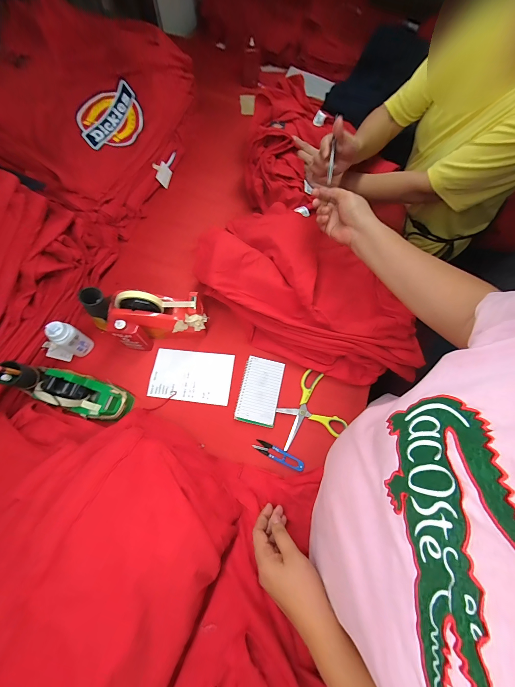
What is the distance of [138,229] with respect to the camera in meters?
0.68

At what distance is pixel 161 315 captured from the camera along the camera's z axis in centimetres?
53.5

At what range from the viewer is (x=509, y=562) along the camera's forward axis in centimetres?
16.2

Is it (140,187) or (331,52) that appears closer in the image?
(140,187)

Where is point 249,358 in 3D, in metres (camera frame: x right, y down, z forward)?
(-0.018, 0.033, 0.582)

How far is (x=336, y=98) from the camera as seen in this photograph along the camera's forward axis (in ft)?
2.78

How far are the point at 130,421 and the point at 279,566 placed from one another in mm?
326

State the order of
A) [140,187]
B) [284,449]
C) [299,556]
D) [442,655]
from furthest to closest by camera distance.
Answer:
1. [140,187]
2. [284,449]
3. [299,556]
4. [442,655]

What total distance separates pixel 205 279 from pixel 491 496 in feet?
1.63

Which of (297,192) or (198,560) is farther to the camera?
(297,192)

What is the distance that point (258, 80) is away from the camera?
0.92 meters

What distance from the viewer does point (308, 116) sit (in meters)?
0.71

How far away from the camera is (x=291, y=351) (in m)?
0.59

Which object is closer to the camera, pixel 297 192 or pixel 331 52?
pixel 297 192

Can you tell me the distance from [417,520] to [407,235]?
886 mm

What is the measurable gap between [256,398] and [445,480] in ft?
1.23

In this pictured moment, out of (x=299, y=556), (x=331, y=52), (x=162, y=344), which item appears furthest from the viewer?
(x=331, y=52)

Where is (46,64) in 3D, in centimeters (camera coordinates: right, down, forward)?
(-50.5, -66.7, 63.3)

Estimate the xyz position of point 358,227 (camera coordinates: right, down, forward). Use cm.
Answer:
(17.5, -20.1, 45.9)

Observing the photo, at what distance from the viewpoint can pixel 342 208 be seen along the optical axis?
47.7cm

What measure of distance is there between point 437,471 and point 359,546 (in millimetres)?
125

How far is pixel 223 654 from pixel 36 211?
30.39 inches

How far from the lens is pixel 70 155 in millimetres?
577
